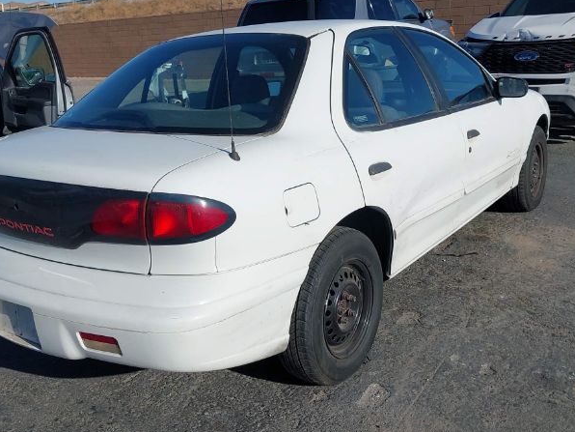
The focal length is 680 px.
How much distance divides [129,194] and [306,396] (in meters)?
1.21

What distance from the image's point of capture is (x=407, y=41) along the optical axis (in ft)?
12.7

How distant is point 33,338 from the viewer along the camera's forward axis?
261 centimetres

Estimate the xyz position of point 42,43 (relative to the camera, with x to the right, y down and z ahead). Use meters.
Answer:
(-2.36, -1.66, 6.38)

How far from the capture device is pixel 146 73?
3.55 m

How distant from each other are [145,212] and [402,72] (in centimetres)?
196

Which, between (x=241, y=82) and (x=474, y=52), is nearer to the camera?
(x=241, y=82)

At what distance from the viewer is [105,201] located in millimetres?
2389

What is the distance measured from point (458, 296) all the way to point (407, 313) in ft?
1.31

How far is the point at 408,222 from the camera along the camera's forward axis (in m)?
3.40

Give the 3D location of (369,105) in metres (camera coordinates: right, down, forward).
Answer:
(0.39, -0.53, 3.29)

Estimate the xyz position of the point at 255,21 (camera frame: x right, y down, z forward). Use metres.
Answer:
(-0.45, -2.67, 9.26)

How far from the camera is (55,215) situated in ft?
8.26

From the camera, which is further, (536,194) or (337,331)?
(536,194)

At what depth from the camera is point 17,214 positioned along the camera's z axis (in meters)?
2.65

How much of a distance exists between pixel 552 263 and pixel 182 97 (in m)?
2.61

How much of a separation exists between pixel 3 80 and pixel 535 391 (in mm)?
5598

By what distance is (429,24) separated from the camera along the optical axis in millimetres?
10549

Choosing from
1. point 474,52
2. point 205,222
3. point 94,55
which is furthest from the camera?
point 94,55

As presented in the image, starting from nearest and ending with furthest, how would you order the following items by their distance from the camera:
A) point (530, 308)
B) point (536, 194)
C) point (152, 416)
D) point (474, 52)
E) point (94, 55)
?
point (152, 416) → point (530, 308) → point (536, 194) → point (474, 52) → point (94, 55)

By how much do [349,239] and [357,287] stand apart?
1.00 ft

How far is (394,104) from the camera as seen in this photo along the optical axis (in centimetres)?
350

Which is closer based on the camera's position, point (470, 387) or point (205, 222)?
point (205, 222)
